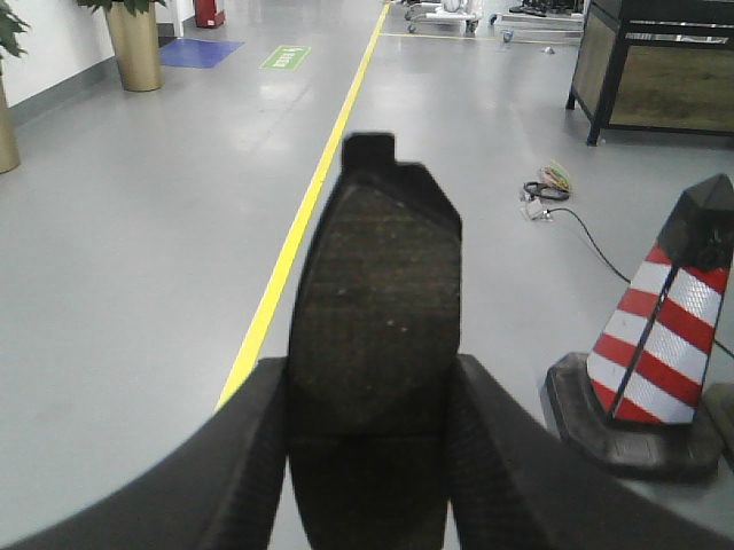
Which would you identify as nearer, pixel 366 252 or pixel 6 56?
pixel 366 252

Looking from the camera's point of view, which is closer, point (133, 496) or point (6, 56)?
point (133, 496)

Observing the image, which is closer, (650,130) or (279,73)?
(650,130)

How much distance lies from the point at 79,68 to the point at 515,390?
3.254 metres

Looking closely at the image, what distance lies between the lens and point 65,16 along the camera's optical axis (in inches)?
130.31

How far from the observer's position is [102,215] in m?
2.235

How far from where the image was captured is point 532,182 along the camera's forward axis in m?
2.579

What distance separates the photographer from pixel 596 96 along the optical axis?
3001 mm

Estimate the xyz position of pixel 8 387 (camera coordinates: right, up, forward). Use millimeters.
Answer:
(-922, -338, 1469)

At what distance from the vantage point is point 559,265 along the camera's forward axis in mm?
2051

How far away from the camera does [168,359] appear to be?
1.574m

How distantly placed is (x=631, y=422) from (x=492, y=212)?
3.909 feet

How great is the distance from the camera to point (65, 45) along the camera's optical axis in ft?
10.902

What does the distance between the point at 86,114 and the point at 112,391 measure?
7.443ft

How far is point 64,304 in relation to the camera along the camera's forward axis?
5.785 ft

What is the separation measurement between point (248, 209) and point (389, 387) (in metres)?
2.263

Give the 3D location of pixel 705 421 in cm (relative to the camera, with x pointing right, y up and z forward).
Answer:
(82.2, -40.0, 138.6)

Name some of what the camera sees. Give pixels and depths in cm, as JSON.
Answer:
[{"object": "dark cabinet", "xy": [660, 59], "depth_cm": 278.5}, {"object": "planter", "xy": [139, 39], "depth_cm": 345.0}]
